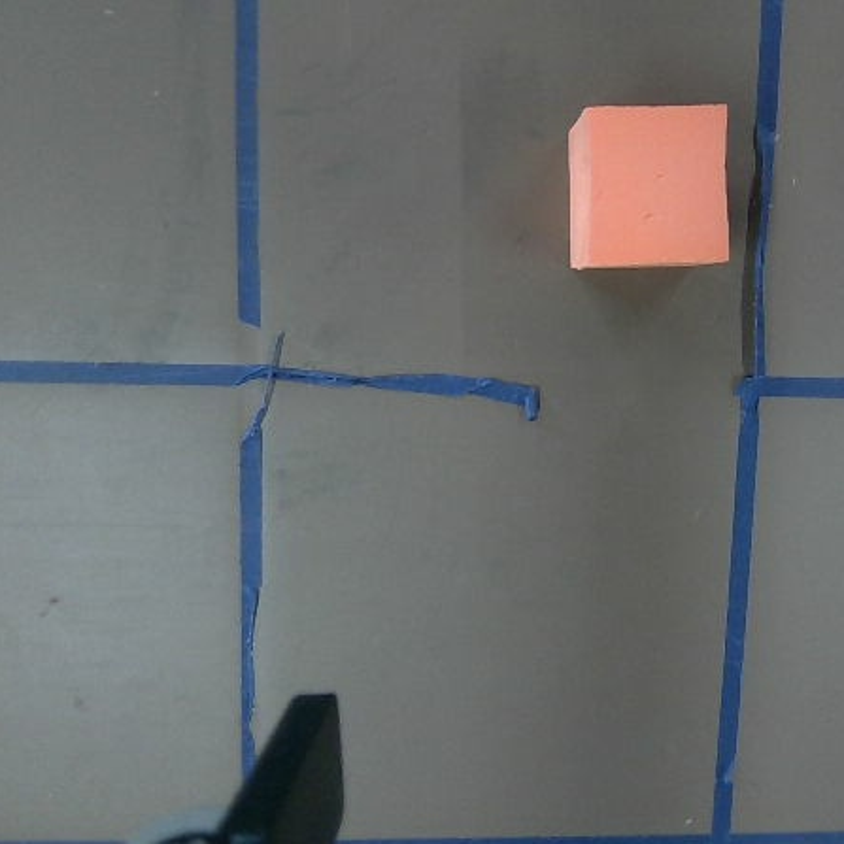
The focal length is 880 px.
Figure out the three-component gripper-frame offset to the orange block. Measure in mm. -> right by 31 millimeters, up by 128 millimeters, forward by 201 millimeters
